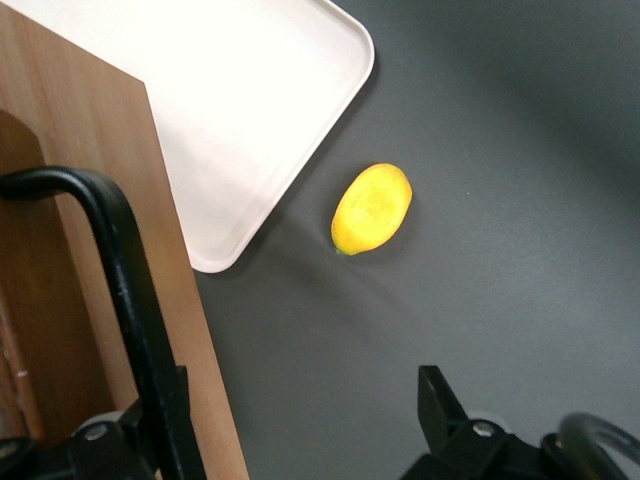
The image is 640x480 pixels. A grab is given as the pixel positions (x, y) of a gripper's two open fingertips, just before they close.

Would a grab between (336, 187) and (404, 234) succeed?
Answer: Yes

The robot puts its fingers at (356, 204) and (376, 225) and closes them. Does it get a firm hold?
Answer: No

